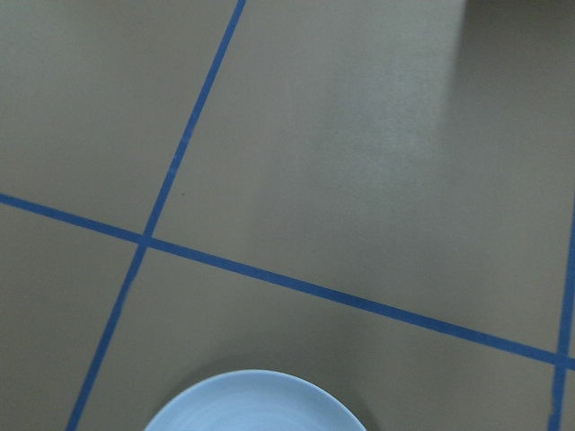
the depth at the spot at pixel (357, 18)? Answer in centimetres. The depth is 48.0 centimetres.
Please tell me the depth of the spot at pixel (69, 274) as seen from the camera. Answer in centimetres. Maybe 41.8 centimetres.
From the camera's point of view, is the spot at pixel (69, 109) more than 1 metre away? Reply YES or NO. NO.
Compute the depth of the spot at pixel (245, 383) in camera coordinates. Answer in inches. Maybe 14.3 inches.
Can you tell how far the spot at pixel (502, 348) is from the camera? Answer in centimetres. It's 37.1 centimetres away.
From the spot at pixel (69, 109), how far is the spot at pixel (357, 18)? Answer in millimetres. Estimated: 345 millimetres.
